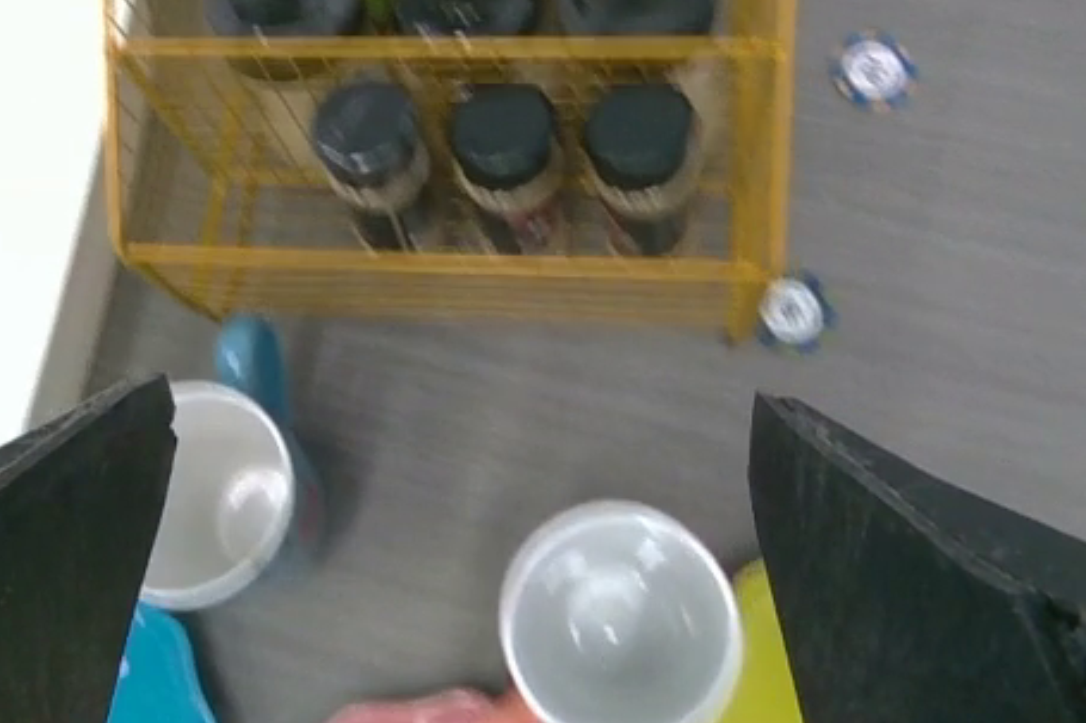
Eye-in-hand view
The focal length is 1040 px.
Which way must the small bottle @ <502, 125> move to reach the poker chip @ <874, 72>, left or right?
right
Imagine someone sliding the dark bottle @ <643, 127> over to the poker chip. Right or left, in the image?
right
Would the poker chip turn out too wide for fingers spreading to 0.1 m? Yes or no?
no
